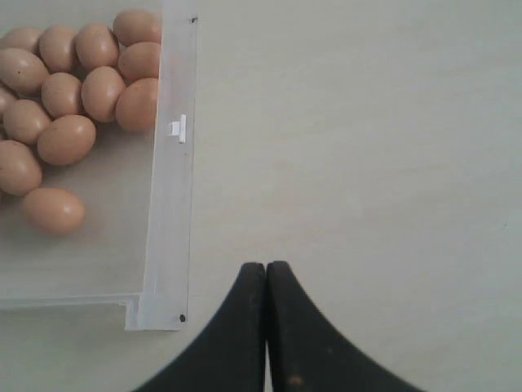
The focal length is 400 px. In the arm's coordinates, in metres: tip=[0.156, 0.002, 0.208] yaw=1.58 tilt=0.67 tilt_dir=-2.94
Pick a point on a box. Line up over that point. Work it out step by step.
Box: at (126, 259)
Spot straight below the gripper: (294, 300)
Offset right in the picture ≈ -0.156 m
Offset up in the picture ≈ 0.033 m
Picture right, in the arm's axes = (cos(yaw), sin(yaw)) = (cos(1.58), sin(1.58)) = (-0.009, 1.000)
Picture up, in the arm's axes = (-sin(yaw), cos(yaw)) = (-1.000, -0.009)
Move = offset right × picture right + offset up × picture up = -0.156 × (-0.009, 1.000) + 0.033 × (-1.000, -0.009) = (-0.032, -0.156) m
New position = tip + move = (0.156, 0.002) + (-0.032, -0.156) = (0.124, -0.154) m
Length of the move = √((-0.032)² + (-0.156)²) = 0.159 m
Lined up before the move (within 0.02 m)? 0.159 ≥ 0.02, so no
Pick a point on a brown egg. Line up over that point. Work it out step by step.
Brown egg: at (55, 210)
Spot straight below the gripper: (294, 300)
Offset right in the picture ≈ -0.206 m
Offset up in the picture ≈ 0.072 m
Picture right, in the arm's axes = (cos(yaw), sin(yaw)) = (cos(1.58), sin(1.58)) = (-0.009, 1.000)
Picture up, in the arm's axes = (-sin(yaw), cos(yaw)) = (-1.000, -0.009)
Move = offset right × picture right + offset up × picture up = -0.206 × (-0.009, 1.000) + 0.072 × (-1.000, -0.009) = (-0.070, -0.207) m
New position = tip + move = (0.156, 0.002) + (-0.070, -0.207) = (0.086, -0.205) m
Length of the move = √((-0.070)² + (-0.207)²) = 0.219 m
Lined up before the move (within 0.02 m)? 0.219 ≥ 0.02, so no
